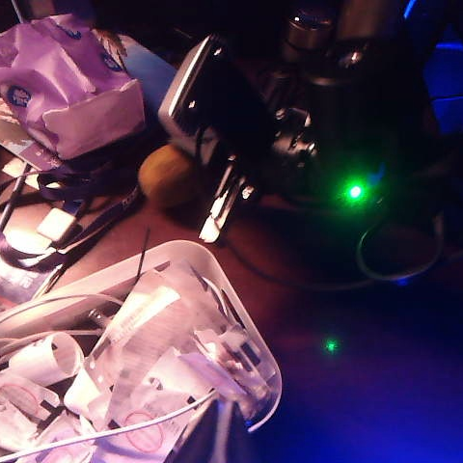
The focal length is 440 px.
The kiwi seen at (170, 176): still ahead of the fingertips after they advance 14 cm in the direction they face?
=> Yes.
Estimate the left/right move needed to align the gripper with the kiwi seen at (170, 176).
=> 8.6 cm to the left.
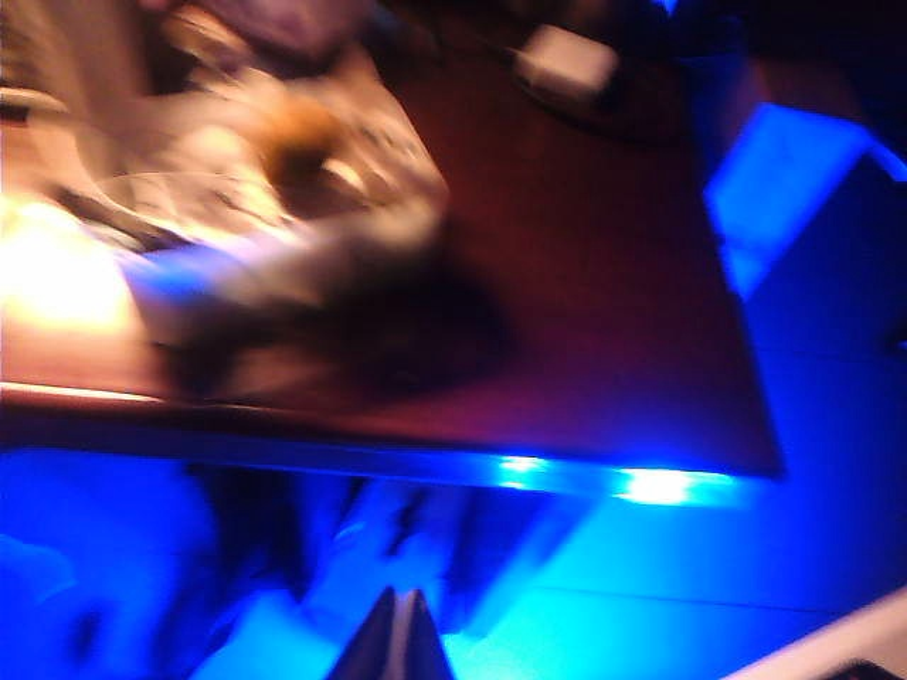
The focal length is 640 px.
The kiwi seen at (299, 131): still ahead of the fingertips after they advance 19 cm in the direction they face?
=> Yes.
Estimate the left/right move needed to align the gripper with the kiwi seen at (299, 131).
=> 10.6 cm to the left.
